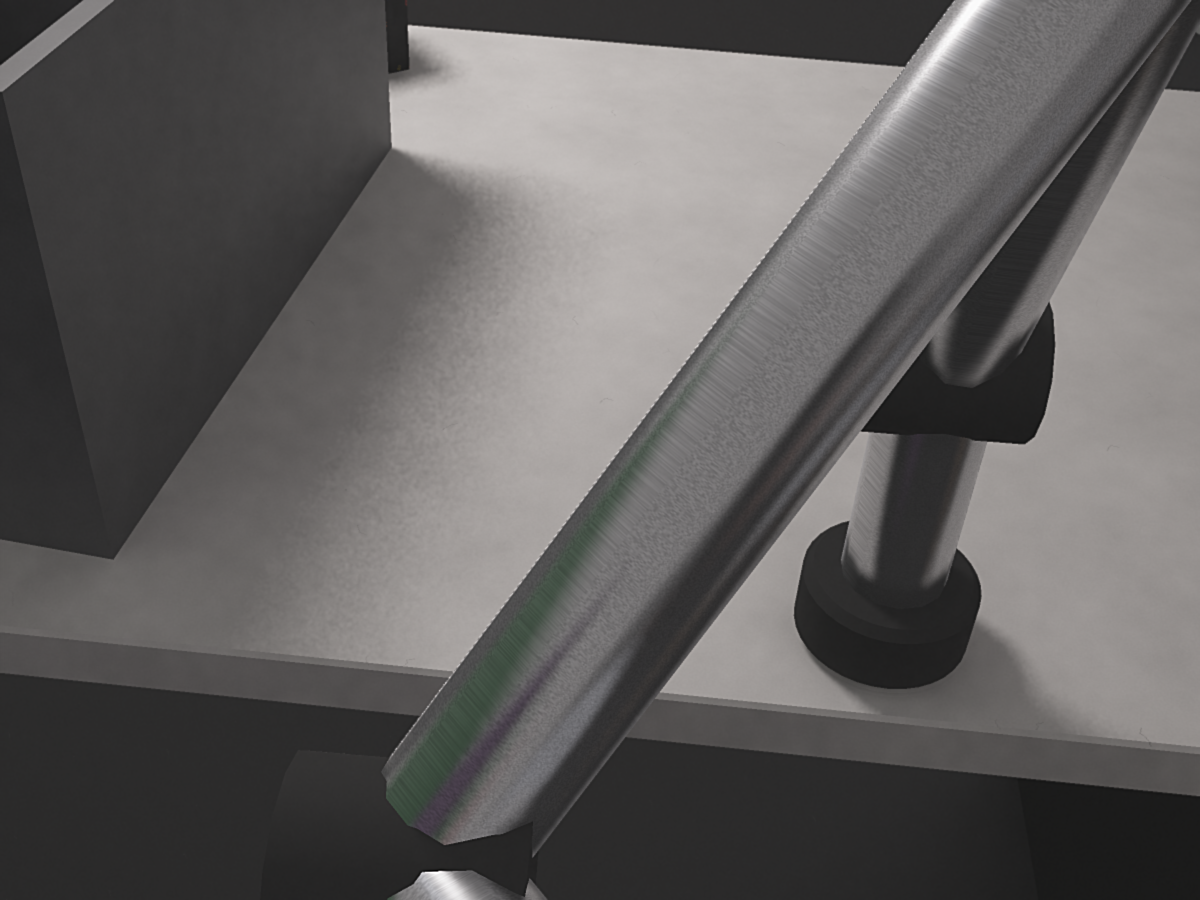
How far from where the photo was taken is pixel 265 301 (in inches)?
29.23

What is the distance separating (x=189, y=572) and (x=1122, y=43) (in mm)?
445

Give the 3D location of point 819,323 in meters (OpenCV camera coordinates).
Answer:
(0.049, -0.028, 0.313)

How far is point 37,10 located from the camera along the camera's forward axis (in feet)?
2.94

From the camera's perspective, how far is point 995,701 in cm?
57.6

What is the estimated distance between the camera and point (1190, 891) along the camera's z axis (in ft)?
3.36

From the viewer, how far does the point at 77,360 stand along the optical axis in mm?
554

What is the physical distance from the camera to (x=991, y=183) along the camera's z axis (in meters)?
0.31

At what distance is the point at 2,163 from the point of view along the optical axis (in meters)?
0.49

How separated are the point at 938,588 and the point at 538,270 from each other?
0.34 metres

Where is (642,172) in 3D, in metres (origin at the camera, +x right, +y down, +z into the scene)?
(0.028, -0.180, 0.909)

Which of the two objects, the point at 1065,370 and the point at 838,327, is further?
the point at 1065,370

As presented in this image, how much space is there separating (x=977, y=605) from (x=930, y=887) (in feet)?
3.00

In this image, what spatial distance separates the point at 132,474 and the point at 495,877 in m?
0.36

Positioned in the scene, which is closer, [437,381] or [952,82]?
[952,82]

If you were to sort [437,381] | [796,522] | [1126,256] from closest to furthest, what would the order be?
1. [796,522]
2. [437,381]
3. [1126,256]

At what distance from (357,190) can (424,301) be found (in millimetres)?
124

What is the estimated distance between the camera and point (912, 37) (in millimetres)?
3024

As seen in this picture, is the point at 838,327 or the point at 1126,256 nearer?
the point at 838,327

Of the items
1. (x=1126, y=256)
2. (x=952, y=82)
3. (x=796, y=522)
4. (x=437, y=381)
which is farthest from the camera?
(x=1126, y=256)

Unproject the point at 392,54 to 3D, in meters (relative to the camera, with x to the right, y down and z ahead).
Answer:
(-0.147, -0.281, 0.995)

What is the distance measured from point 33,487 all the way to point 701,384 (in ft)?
1.25

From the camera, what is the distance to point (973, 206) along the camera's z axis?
31.0cm
